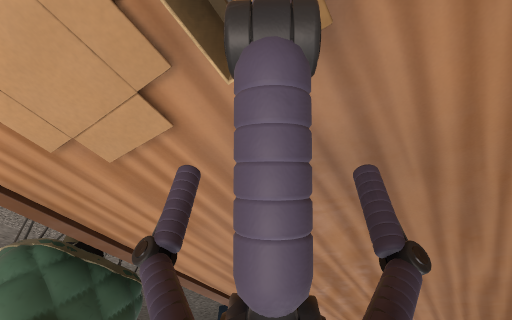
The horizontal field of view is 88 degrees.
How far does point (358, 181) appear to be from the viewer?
140mm

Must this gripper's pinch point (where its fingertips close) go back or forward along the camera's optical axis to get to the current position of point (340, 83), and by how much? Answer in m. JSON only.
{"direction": "forward", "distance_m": 0.097}

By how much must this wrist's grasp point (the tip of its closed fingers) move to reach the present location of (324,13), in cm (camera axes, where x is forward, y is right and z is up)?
(0.0, 2.5, 5.9)

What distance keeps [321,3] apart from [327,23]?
1.0 cm

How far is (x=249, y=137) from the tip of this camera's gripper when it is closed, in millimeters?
91

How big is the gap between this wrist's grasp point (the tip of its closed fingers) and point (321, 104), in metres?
0.13

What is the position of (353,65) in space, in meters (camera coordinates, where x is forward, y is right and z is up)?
(0.216, 0.080, 0.077)

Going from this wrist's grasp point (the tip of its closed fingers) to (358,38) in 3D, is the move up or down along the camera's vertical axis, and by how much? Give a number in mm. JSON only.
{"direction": "up", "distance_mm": 78}

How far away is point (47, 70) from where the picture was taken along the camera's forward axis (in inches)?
8.94

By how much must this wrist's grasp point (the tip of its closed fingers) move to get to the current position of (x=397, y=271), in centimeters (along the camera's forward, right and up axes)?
(-2.7, 4.6, -5.8)

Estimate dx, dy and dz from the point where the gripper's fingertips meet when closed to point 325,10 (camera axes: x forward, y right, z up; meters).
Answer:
(-0.001, 0.025, 0.060)

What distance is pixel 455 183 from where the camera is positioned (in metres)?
0.32

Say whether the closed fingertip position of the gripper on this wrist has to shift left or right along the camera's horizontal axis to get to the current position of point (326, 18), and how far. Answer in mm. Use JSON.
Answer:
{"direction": "right", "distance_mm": 26}

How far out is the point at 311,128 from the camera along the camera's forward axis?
0.872 ft

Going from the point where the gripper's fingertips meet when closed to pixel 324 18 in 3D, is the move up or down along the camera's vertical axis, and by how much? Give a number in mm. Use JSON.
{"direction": "up", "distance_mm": 57}

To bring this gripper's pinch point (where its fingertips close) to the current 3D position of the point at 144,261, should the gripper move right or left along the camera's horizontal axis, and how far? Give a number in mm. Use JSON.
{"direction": "left", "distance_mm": 58}

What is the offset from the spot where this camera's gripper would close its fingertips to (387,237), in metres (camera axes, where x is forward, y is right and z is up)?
(-0.017, 0.048, -0.048)

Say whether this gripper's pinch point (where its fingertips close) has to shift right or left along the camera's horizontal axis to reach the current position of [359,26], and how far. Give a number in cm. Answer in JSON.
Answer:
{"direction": "right", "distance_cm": 6.7}
